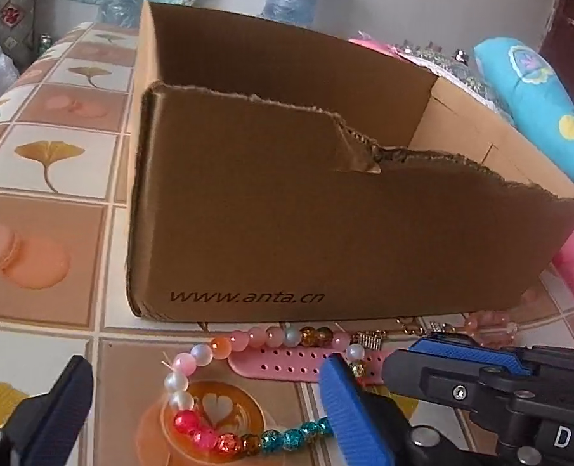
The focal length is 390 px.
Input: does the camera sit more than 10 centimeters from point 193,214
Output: yes
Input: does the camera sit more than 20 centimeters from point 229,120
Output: no
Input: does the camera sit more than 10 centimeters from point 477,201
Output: yes
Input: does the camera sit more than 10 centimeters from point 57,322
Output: yes
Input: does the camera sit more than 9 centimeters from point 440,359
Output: yes
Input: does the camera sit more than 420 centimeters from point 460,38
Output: no
